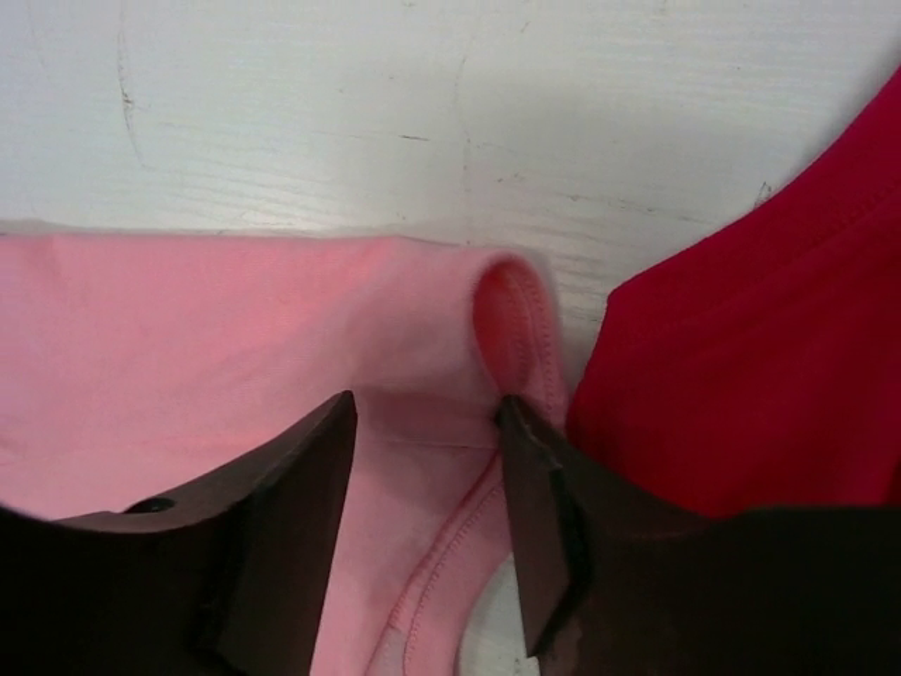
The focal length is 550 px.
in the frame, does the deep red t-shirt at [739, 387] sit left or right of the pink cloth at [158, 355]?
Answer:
right
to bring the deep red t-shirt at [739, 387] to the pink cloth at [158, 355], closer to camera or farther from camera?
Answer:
farther
